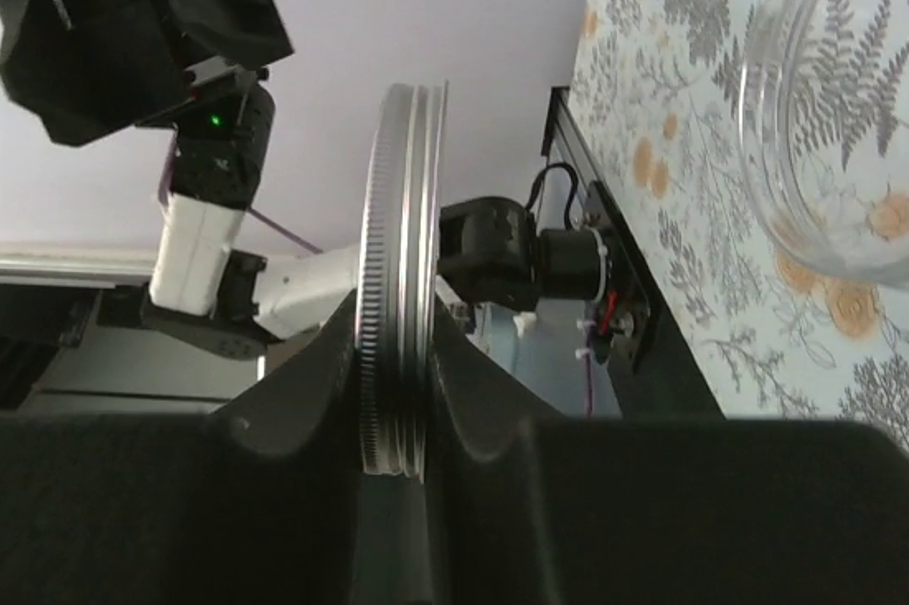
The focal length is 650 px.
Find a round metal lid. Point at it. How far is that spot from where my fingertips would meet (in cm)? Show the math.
Where the fingertips would meet: pixel (393, 300), depth: about 14.9 cm
Round metal lid: pixel (401, 213), depth: about 10.6 cm
Ahead = object depth - fingertip depth = 10.6 - 14.9 = -4.3 cm
Right of the fingertips: about 0.2 cm
Down from the fingertips: about -2.0 cm
Straight-line distance = sqrt(ahead^2 + right^2 + down^2) = sqrt((-4.3)^2 + 0.2^2 + (-2.0)^2) = 4.7 cm
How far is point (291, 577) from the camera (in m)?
0.061
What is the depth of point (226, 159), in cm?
41.4
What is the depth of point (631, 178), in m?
0.528
